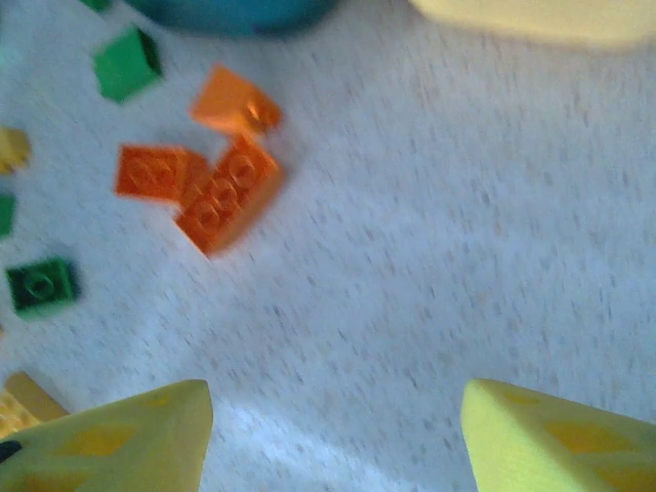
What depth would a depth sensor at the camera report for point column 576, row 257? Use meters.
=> Roughly 0.179 metres
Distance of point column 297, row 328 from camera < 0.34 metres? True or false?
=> True
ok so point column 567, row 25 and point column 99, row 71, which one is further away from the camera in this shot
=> Point column 99, row 71
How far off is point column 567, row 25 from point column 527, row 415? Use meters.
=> Roughly 0.165 metres
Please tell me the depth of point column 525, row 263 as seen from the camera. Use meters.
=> Roughly 0.186 metres
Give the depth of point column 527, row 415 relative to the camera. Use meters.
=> Roughly 0.070 metres
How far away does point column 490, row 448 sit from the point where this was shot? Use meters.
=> Roughly 0.078 metres
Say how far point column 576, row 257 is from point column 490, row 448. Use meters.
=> Roughly 0.133 metres
